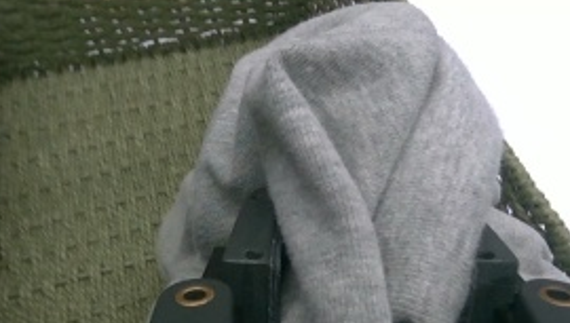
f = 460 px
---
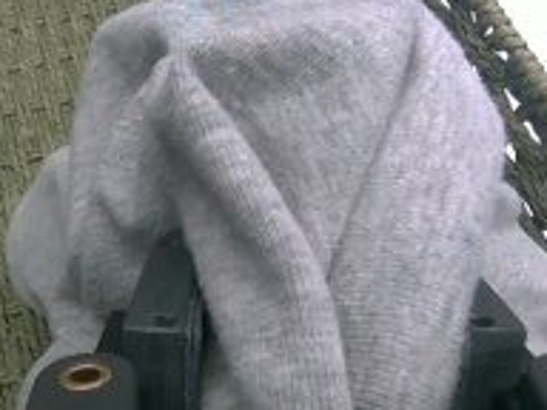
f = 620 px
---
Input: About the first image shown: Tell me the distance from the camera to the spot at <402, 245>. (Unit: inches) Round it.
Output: 3
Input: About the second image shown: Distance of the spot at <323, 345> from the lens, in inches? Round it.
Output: 3
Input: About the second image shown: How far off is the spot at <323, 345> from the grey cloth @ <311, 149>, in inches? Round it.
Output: 1
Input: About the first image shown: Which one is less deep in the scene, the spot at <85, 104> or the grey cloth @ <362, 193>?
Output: grey cloth @ <362, 193>
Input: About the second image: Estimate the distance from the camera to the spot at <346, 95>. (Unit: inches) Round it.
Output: 3
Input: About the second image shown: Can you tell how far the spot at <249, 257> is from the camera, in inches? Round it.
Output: 3
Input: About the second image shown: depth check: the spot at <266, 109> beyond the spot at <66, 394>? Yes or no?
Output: yes
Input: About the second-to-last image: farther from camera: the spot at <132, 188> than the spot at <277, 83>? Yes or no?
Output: yes
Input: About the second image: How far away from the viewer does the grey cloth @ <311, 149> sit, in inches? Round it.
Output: 3
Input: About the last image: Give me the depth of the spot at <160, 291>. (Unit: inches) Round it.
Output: 3
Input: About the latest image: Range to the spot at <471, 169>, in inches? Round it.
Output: 3
